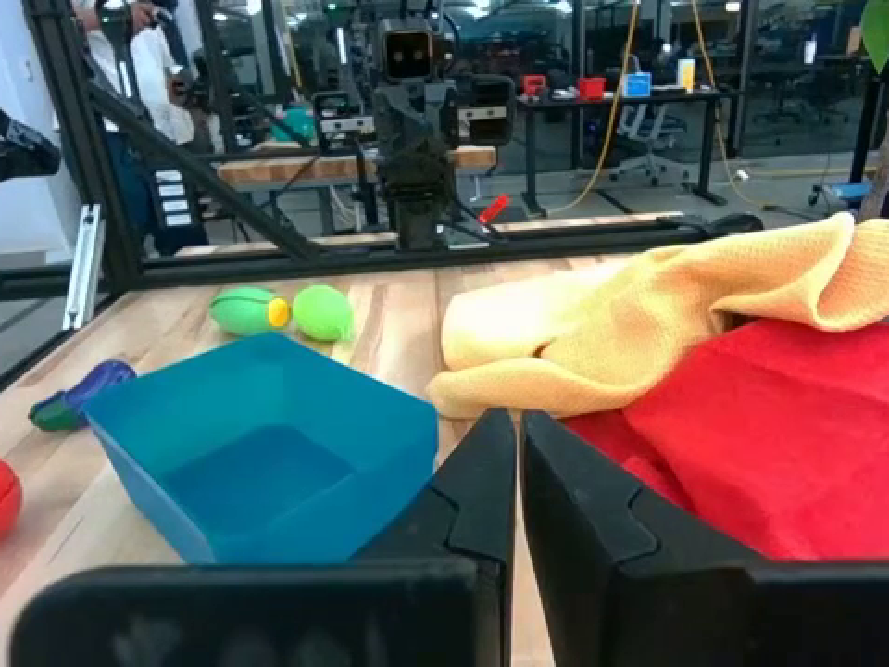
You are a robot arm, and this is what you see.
What forward distance along the approach axis separates the fingertips from the yellow cloth @ 563,341?
(A) 28.9 centimeters
(B) 47.3 centimeters
A
Is the red cloth @ 839,443 higher or lower than the gripper's aim point in the wrist camera, and by what distance?
(A) 7.1 centimeters up
(B) 7.1 centimeters down
B
Please give the horizontal and the vertical move that line up the jaws with the teal tupperware @ 273,451.
(A) 14.2 centimeters left / 15.9 centimeters up
(B) 14.2 centimeters right / 15.9 centimeters up
(C) 14.2 centimeters right / 15.9 centimeters down
(D) 14.2 centimeters left / 15.9 centimeters down
D
Is the target, the yellow cloth @ 563,341, left or right of where the fingers are?
(A) right
(B) left
A
After going 6 centimeters forward, am I still short of the red cloth @ 839,443?
(A) No
(B) Yes
B
